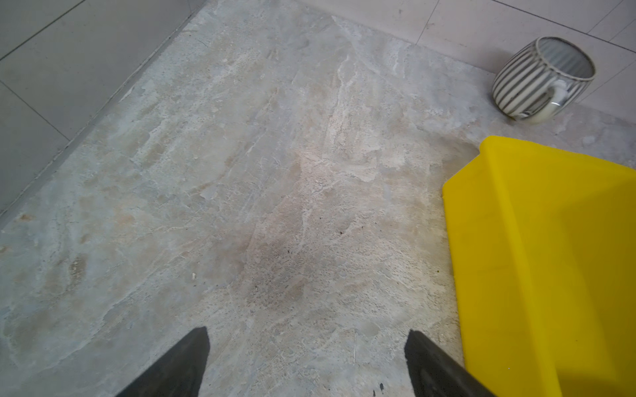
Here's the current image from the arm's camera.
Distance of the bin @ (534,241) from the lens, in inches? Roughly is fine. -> Roughly 10 inches.
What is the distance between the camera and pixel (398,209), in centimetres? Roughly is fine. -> It's roughly 25 centimetres from the lens.
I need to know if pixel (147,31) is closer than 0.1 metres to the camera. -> no
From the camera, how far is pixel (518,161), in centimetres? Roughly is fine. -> I'd estimate 22 centimetres.
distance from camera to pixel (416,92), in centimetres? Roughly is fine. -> I'd say 33 centimetres.
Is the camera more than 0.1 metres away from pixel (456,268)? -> yes
